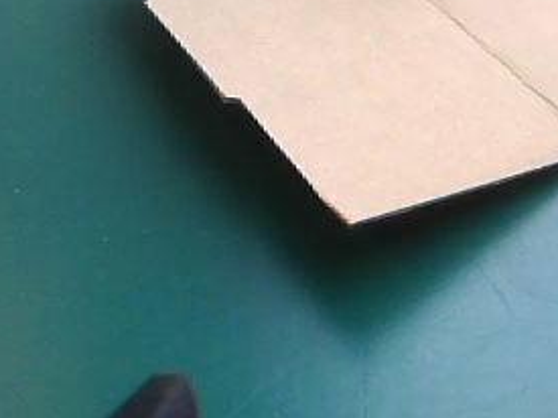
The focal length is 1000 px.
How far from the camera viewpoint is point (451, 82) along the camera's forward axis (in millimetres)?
331

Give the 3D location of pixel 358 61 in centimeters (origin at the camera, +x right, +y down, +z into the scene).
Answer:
(2.6, -4.9, 33.0)

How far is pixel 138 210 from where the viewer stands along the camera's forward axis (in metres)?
0.326

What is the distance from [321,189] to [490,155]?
2.40 inches

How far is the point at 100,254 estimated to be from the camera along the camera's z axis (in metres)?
0.317

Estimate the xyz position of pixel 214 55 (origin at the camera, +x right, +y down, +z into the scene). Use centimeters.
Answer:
(-2.0, -4.8, 31.7)

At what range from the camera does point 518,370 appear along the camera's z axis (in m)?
0.273

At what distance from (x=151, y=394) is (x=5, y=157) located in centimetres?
24.9

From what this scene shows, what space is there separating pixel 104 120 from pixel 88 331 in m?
0.084

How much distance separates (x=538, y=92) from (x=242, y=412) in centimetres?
14.6

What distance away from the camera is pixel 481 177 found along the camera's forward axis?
29.3 cm

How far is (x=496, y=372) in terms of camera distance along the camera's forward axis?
27.3 centimetres

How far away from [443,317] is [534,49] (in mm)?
114

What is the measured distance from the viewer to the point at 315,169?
28.1cm

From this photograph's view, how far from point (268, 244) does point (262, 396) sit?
0.169ft

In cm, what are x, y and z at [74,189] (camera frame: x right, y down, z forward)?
(-6.5, -0.6, 33.4)

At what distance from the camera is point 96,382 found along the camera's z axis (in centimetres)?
28.9

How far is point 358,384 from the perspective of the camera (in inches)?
10.91
